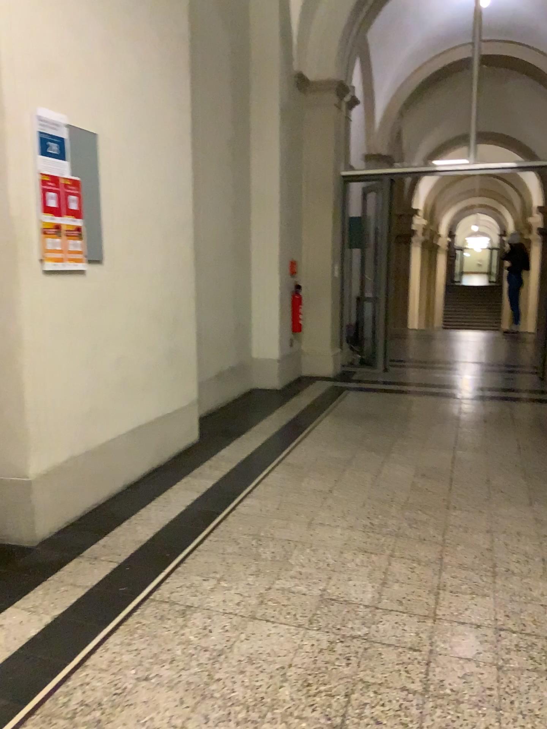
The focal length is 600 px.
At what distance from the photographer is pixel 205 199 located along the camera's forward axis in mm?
4316

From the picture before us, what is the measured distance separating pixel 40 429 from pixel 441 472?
223cm

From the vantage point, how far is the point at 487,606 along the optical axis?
2154 mm

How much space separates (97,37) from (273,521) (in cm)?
246

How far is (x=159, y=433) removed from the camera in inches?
144

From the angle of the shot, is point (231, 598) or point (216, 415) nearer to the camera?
point (231, 598)

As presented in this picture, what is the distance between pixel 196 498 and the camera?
3.16 meters

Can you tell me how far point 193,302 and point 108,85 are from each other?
1.45m

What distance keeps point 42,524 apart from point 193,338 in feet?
5.52

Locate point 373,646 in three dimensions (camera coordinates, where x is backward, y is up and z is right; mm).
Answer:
(-1925, -929, 323)

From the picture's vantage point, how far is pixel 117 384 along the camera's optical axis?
10.5 ft

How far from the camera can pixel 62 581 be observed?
230 centimetres

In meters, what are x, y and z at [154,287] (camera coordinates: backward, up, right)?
(-3.51, 0.40, -0.69)

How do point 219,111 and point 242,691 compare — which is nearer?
point 242,691

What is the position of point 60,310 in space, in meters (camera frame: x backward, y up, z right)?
(-2.70, 0.21, -0.96)

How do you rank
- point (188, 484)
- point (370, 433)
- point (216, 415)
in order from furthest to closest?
1. point (216, 415)
2. point (370, 433)
3. point (188, 484)

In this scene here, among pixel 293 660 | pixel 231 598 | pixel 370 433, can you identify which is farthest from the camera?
pixel 370 433

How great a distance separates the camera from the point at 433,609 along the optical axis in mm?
2133

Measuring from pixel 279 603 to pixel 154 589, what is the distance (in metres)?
0.47

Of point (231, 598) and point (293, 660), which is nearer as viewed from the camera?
point (293, 660)

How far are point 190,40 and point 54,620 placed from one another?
3465mm

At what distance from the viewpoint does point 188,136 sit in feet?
12.5

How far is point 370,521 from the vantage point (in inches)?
113
